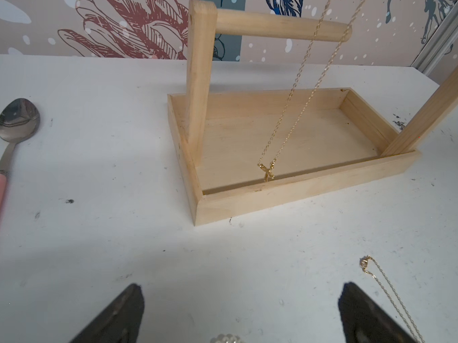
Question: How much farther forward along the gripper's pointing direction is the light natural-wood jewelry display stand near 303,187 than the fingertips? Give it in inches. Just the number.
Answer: 5.5

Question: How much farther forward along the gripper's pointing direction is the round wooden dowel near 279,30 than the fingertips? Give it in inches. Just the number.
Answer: 5.5

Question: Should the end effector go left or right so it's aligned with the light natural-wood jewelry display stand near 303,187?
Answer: right

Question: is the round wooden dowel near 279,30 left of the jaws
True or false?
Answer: False.

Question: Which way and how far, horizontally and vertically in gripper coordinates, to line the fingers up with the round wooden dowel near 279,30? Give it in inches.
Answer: 1.2 right and 3.8 up

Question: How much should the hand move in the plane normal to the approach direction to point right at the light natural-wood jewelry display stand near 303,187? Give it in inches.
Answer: 2.6 right and 1.6 down

